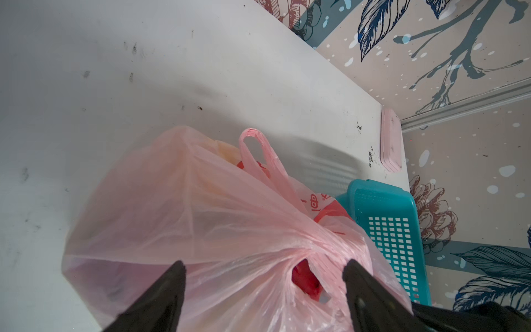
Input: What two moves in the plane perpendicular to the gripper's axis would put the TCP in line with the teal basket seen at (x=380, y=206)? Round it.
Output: right 28 centimeters; down 20 centimeters
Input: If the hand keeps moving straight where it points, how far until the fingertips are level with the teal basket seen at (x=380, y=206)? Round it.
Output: 28 centimeters
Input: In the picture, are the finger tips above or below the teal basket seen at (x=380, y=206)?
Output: below
